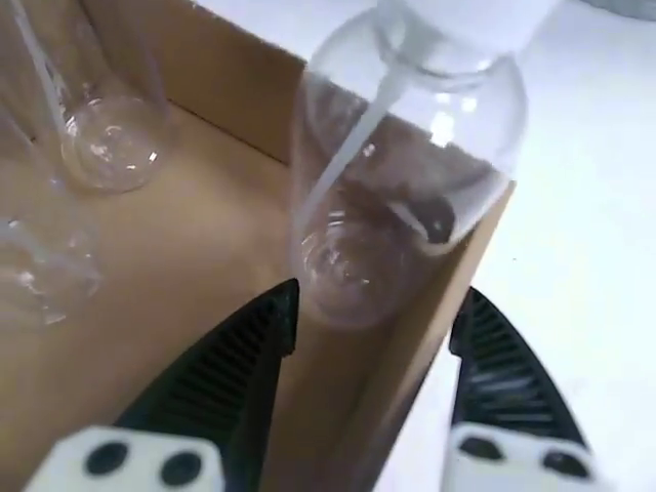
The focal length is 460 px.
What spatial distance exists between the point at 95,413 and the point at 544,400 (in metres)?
0.125

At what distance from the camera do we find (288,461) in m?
0.142

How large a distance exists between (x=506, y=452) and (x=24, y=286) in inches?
5.88

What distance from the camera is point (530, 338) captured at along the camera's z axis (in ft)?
0.544

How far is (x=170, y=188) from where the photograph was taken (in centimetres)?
17.1

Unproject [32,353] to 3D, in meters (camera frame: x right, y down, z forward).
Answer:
(-0.094, 0.033, 0.143)

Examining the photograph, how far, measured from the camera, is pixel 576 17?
0.241m

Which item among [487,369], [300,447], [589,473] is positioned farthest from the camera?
[300,447]

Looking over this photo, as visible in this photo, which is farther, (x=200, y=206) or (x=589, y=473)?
(x=200, y=206)

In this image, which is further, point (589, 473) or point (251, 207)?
point (251, 207)

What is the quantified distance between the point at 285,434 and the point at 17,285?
0.098m

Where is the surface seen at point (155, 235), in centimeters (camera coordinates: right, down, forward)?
(-6.4, -0.4, 16.4)

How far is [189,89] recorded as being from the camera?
17.2 centimetres

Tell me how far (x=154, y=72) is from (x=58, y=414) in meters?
0.119

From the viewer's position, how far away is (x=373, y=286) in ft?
0.547

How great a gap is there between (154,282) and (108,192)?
39mm

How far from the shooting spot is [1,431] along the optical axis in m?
0.133

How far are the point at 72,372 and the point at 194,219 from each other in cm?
6.2

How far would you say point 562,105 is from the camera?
0.215m

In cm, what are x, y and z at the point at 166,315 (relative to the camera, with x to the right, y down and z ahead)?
(-5.7, 2.3, 15.4)

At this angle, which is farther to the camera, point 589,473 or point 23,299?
point 23,299

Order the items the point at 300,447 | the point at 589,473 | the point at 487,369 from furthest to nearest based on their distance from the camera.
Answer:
1. the point at 300,447
2. the point at 487,369
3. the point at 589,473

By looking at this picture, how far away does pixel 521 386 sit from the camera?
93 mm
